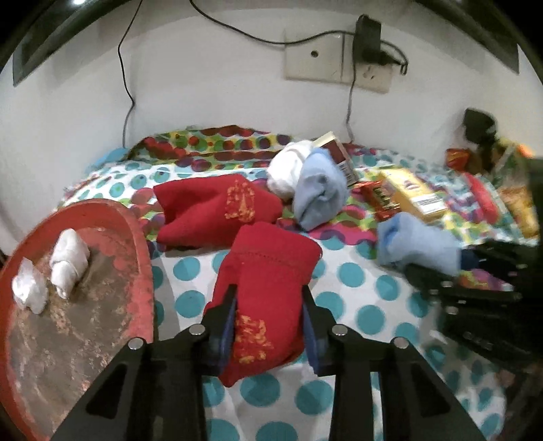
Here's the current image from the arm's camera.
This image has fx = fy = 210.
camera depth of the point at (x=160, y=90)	238 millimetres
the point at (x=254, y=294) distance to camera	102 millimetres
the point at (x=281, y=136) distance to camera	305 millimetres
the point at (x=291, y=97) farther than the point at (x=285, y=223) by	64 millimetres
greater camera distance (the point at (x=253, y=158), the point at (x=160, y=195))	the point at (x=253, y=158)
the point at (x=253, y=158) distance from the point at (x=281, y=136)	65 millimetres
